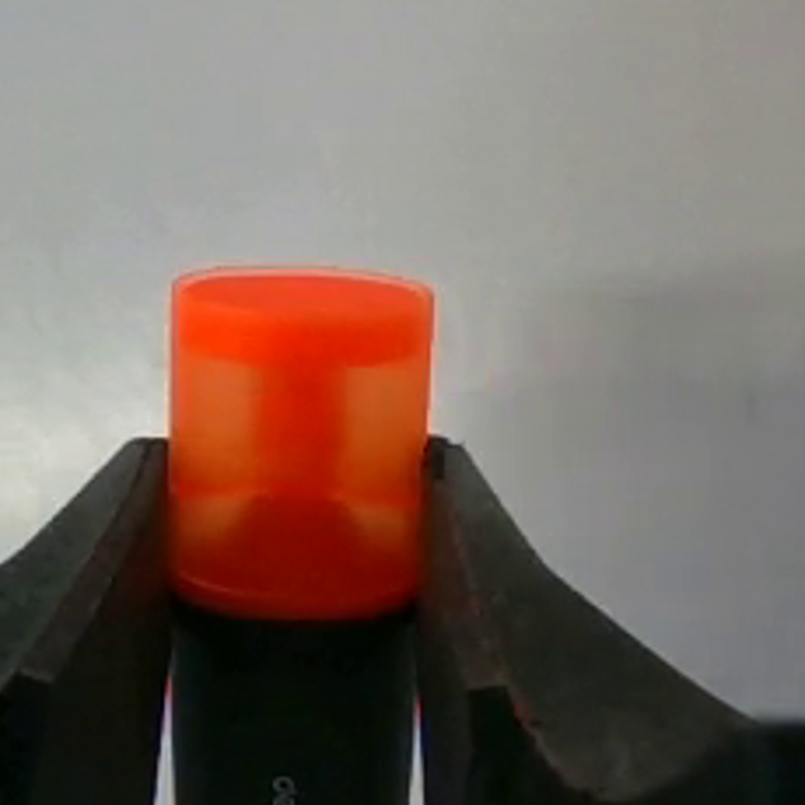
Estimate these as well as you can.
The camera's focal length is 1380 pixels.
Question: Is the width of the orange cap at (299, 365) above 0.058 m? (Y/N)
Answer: N

